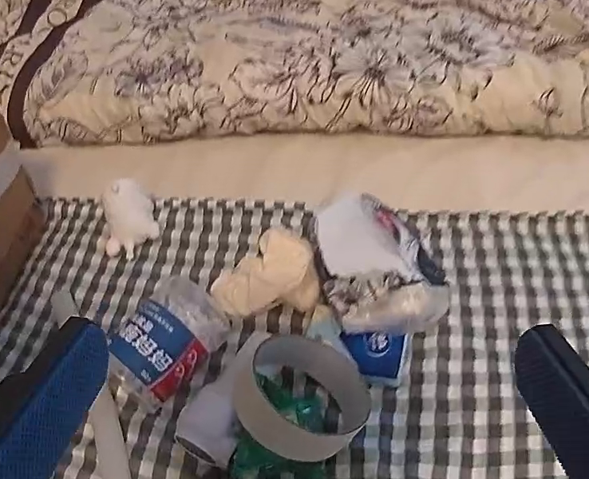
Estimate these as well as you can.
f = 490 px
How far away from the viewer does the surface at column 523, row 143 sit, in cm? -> 49.5 centimeters
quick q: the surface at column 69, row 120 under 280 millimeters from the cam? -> Nope
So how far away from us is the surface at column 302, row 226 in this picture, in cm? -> 44.2 centimeters
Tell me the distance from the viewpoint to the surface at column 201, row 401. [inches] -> 12.0 inches
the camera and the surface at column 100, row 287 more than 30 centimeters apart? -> Yep
